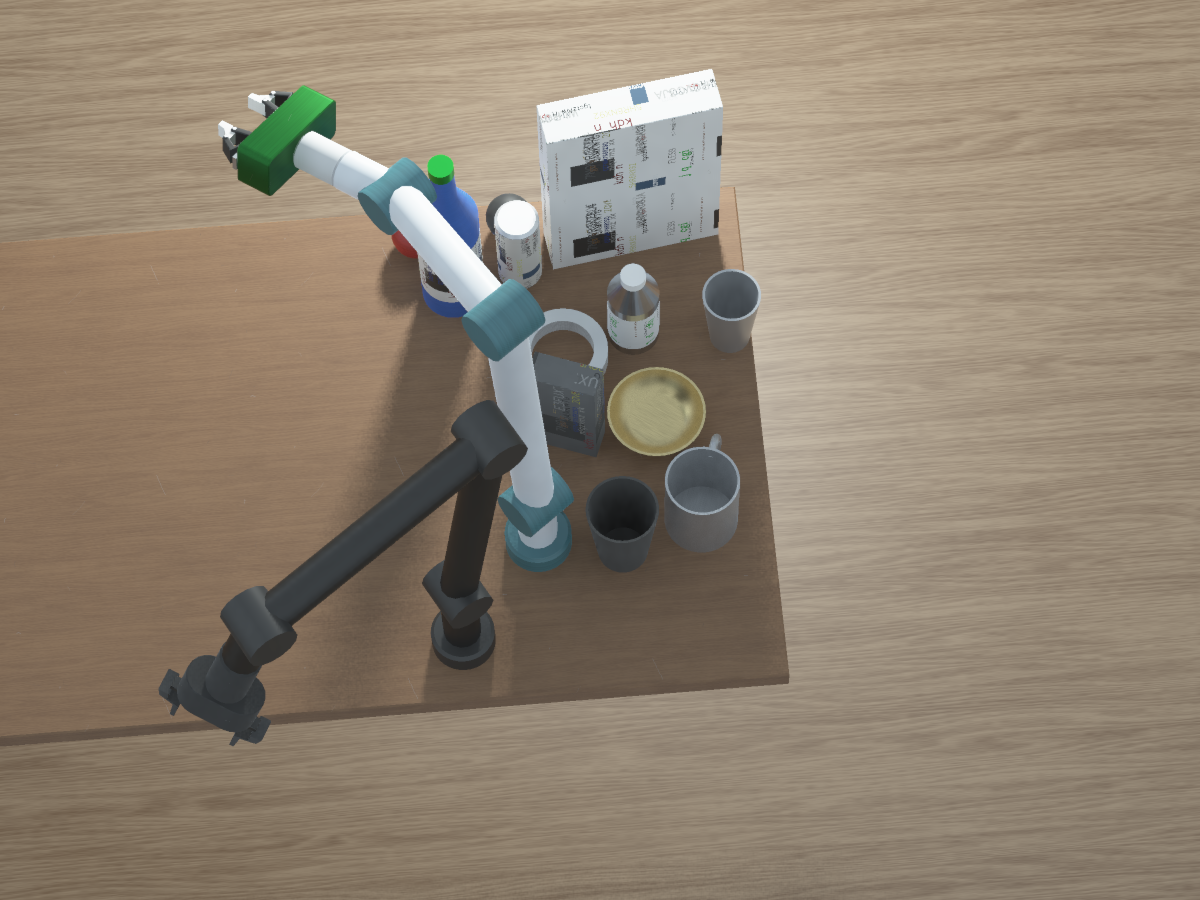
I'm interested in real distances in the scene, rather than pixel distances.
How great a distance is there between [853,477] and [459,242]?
4.288 feet

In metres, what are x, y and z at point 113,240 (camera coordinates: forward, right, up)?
(4.205, -0.596, 0.256)

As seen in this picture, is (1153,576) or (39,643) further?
(1153,576)

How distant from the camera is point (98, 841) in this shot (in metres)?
4.615

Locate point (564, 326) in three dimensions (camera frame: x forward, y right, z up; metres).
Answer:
(4.137, -0.043, 0.149)

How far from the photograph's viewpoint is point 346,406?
4.105m

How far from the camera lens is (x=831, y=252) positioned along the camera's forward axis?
4983mm

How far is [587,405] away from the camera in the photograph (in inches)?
155.48

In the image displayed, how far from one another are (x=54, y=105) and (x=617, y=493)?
1520 millimetres

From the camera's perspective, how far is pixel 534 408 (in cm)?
370.2

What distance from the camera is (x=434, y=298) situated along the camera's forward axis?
412.2 cm

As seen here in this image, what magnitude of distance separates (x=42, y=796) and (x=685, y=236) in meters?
1.216

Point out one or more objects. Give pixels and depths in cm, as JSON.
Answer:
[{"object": "bottle", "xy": [633, 310], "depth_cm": 403.4}, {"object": "cup", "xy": [622, 521], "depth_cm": 401.7}]

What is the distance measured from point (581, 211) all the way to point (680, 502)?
36.4cm

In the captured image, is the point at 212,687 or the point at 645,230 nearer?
the point at 212,687

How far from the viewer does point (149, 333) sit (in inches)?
163.38

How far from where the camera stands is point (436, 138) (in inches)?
199.69

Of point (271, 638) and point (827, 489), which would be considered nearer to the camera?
point (271, 638)
